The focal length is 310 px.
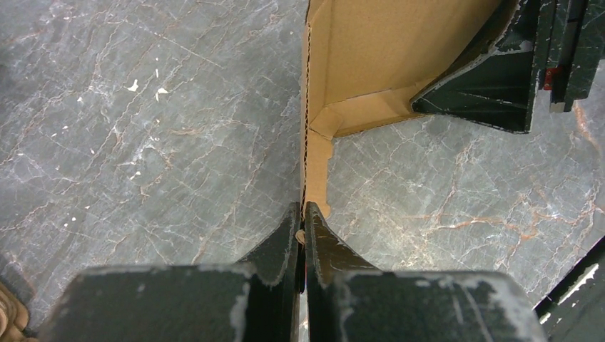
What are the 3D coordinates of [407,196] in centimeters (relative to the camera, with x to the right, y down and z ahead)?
(8.0, 2.0, 24.8)

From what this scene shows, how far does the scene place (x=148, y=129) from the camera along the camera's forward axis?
25.5 cm

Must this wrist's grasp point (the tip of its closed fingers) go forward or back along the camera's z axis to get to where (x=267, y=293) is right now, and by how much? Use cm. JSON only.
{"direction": "back", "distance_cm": 10.7}

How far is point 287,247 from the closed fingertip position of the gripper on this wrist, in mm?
59

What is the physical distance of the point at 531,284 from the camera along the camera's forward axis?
0.781 ft

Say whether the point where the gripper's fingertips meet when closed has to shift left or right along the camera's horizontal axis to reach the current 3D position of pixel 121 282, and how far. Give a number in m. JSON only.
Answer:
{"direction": "left", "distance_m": 0.018}

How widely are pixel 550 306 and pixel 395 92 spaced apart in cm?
20.5

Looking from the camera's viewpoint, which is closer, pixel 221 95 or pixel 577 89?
pixel 577 89

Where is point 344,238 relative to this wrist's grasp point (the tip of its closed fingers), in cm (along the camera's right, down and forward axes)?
(3.2, 3.4, 9.4)

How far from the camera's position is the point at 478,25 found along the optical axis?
19.5 cm

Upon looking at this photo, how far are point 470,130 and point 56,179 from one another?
0.34 metres

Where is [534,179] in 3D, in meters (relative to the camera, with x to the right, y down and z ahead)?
(0.187, 0.006, 0.252)

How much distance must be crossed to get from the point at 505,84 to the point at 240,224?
20.6cm

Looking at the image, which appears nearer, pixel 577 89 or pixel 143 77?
pixel 577 89

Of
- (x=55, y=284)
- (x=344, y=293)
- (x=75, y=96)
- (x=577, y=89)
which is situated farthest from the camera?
(x=75, y=96)

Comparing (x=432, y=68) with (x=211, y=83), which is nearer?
(x=432, y=68)

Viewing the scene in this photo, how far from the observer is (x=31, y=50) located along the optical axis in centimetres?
26.5

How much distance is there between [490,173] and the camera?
0.25 meters

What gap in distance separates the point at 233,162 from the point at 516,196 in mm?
232

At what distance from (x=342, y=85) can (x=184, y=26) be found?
15.5 cm

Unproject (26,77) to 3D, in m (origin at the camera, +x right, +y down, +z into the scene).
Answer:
(-0.240, -0.081, 0.261)

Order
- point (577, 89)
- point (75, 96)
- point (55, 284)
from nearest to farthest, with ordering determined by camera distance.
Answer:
1. point (577, 89)
2. point (55, 284)
3. point (75, 96)

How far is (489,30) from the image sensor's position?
0.19m

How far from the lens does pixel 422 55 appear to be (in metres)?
0.21

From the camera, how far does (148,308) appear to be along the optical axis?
0.102 feet

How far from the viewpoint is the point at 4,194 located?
24.5 centimetres

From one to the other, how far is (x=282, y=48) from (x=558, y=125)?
0.804ft
